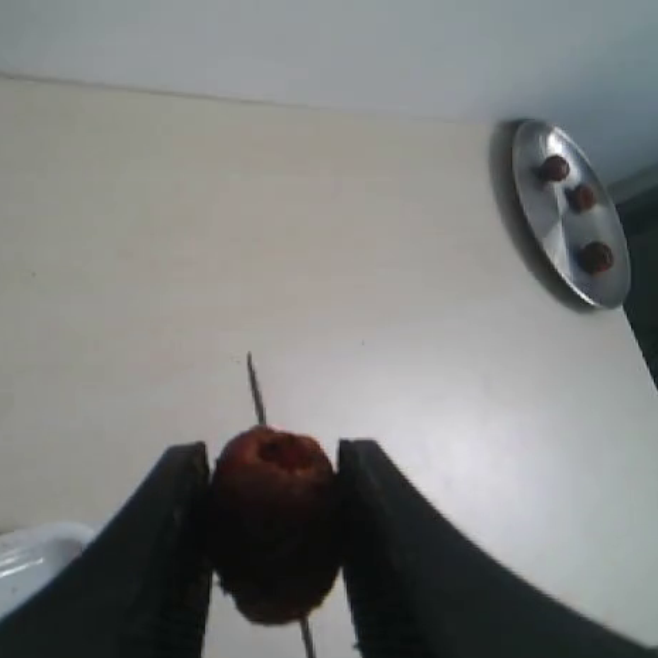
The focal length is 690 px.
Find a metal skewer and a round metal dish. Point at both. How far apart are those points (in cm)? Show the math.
Metal skewer: pixel (252, 374), depth ≈ 38.7 cm
Round metal dish: pixel (563, 229), depth ≈ 70.7 cm
Offset in the image plane ≈ 33.1 cm
Depth offset = 70.7 - 38.7 = 32.0 cm
Total distance = √(offset in the image plane² + depth offset²) = √(33.1² + 32.0²) = 46.0 cm
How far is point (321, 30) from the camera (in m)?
0.409
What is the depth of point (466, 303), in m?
0.551
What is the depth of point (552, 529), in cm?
52.1
